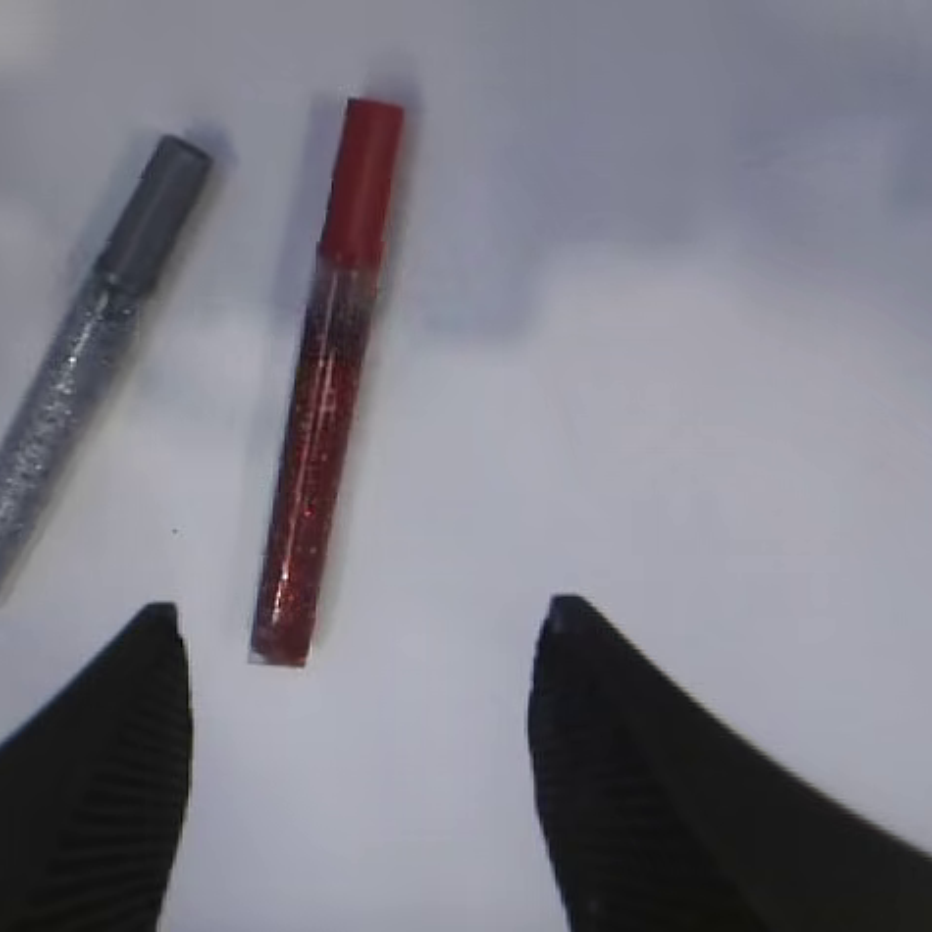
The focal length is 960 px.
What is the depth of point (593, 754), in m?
0.09
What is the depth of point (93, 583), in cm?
24.2
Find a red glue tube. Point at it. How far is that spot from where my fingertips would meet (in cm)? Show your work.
Where the fingertips would meet: pixel (354, 626), depth ≈ 12.1 cm
Red glue tube: pixel (324, 383), depth ≈ 20.7 cm
Ahead = object depth - fingertip depth = 20.7 - 12.1 = 8.6 cm
Right of the fingertips ≈ -0.7 cm
Down from the fingertips ≈ -3.4 cm
Distance = sqrt(ahead^2 + right^2 + down^2) = sqrt(8.6^2 + (-0.7)^2 + (-3.4)^2) = 9.3 cm
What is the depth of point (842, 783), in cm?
22.4
